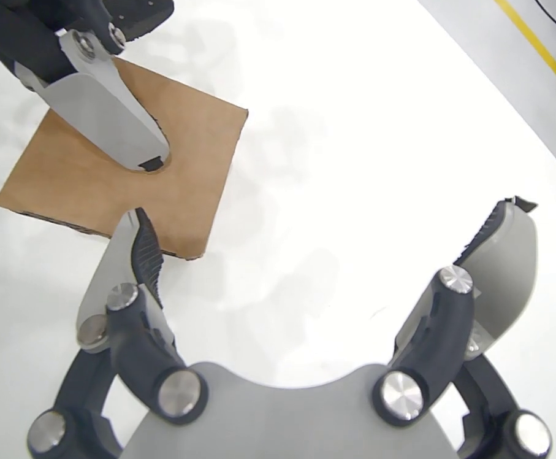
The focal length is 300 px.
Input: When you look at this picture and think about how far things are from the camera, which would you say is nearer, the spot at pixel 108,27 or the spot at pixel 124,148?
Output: The spot at pixel 108,27.
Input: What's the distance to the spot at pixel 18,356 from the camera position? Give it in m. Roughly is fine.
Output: 0.19 m.
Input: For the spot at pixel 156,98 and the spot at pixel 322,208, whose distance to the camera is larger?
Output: The spot at pixel 322,208.
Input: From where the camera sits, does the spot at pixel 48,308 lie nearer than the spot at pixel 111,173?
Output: No.
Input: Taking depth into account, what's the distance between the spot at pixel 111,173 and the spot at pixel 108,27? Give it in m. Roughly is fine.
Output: 0.06 m.
